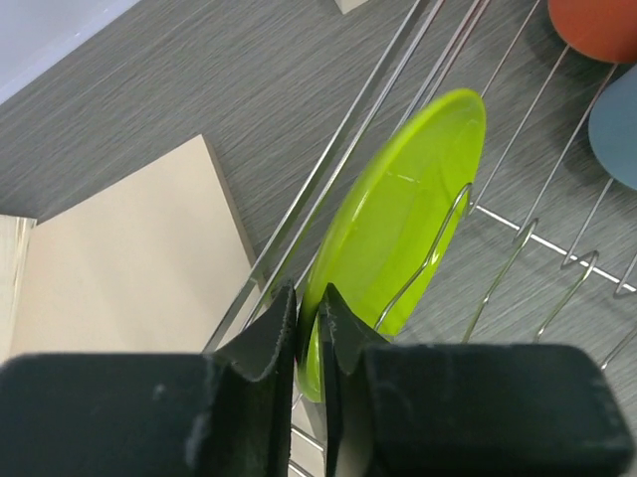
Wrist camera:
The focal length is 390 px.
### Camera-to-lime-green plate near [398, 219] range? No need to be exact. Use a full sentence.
The range from the camera to the lime-green plate near [398, 219] is 20 centimetres.

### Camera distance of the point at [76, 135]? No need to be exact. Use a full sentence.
By my estimate, the point at [76, 135] is 33 centimetres from the camera.

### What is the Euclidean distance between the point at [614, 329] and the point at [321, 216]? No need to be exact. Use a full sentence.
The Euclidean distance from the point at [614, 329] to the point at [321, 216] measures 20 centimetres.

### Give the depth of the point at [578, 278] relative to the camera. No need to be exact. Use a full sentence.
Measured from the camera, the point at [578, 278] is 25 centimetres away.

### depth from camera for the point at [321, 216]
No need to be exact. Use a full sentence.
The camera is separated from the point at [321, 216] by 28 centimetres.

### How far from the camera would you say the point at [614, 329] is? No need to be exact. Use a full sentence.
From where the picture was taken, the point at [614, 329] is about 24 centimetres away.

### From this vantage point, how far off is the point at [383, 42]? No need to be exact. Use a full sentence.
The point at [383, 42] has a depth from the camera of 29 centimetres.

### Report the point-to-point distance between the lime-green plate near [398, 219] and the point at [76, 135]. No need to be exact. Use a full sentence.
Between the lime-green plate near [398, 219] and the point at [76, 135], the distance is 29 centimetres.

